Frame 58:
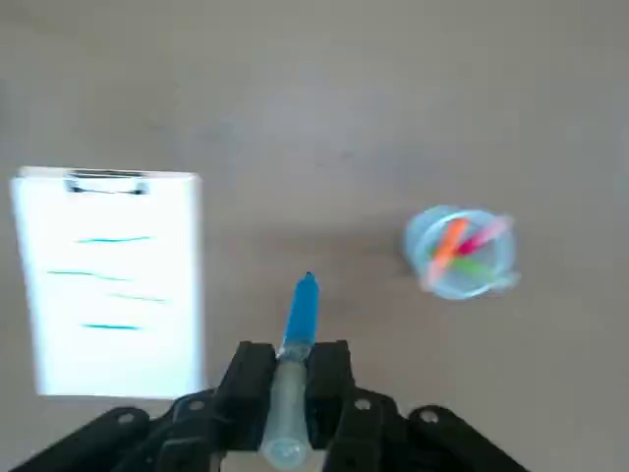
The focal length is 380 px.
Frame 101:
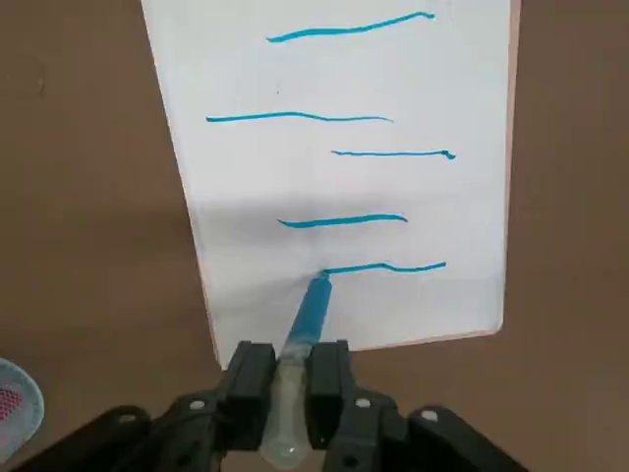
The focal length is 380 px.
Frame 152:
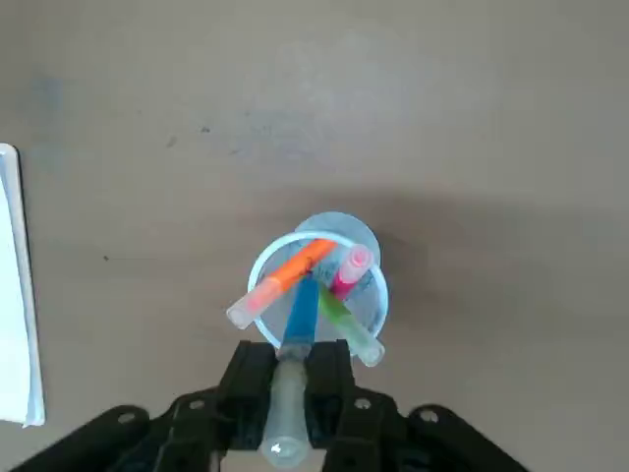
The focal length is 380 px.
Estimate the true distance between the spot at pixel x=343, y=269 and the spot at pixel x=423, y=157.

~124 mm

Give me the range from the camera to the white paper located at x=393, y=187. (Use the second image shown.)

Somewhere near 258 mm.

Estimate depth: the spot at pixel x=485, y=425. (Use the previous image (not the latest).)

Maybe 324 mm.

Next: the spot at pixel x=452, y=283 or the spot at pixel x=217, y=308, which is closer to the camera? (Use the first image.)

The spot at pixel x=452, y=283 is closer.

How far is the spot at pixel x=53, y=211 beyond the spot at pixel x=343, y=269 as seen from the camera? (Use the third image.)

My estimate is 122 mm.

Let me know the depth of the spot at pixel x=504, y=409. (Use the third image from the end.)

Maybe 517 mm.

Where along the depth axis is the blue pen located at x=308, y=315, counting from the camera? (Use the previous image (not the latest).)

It's about 193 mm away.

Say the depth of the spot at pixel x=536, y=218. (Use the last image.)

299 mm, roughly.

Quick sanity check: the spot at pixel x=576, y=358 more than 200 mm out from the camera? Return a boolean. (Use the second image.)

true

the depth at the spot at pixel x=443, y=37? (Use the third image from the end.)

Estimated at 436 mm.

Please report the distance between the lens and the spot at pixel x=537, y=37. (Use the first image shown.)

434 mm, roughly.

